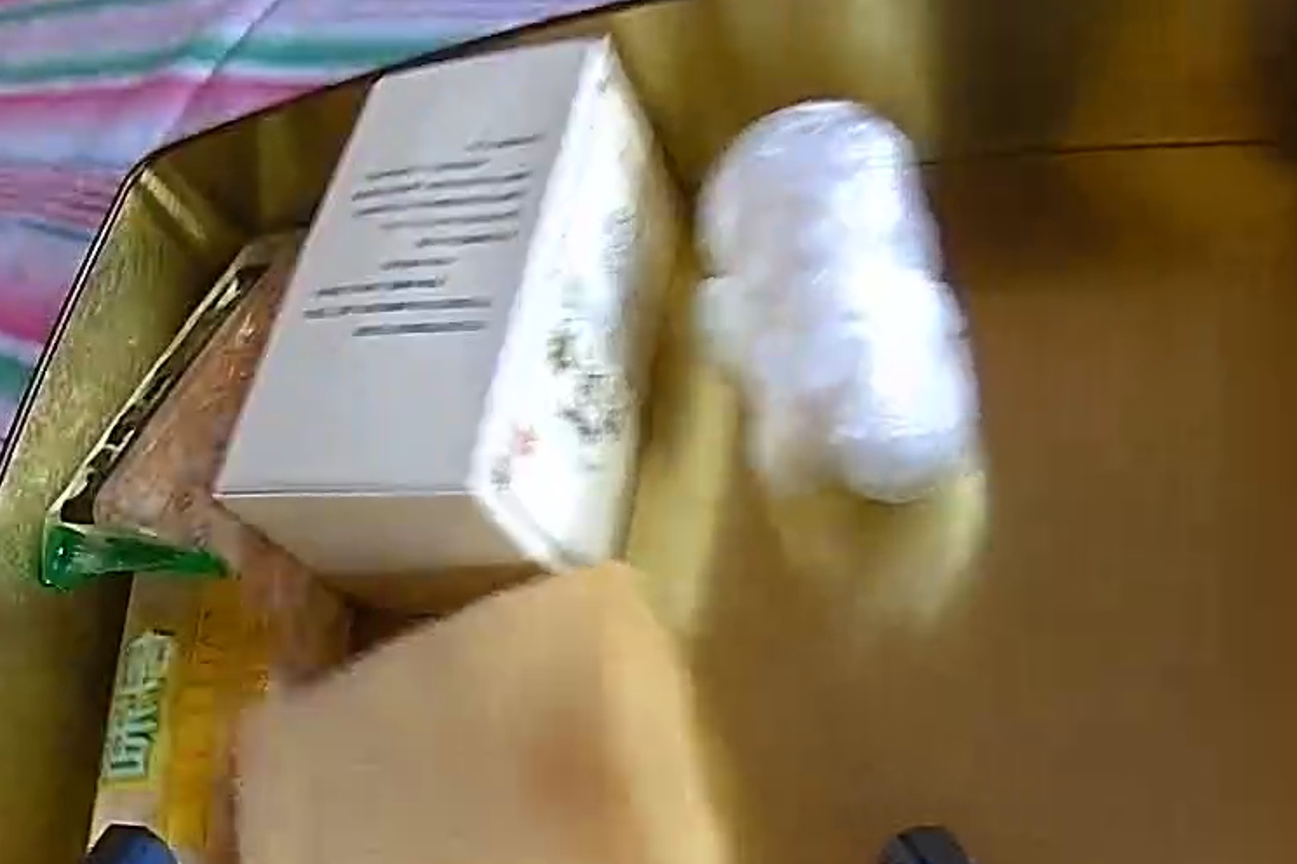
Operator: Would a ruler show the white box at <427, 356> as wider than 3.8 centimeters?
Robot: yes
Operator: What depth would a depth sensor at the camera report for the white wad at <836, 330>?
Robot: 15.5 centimeters
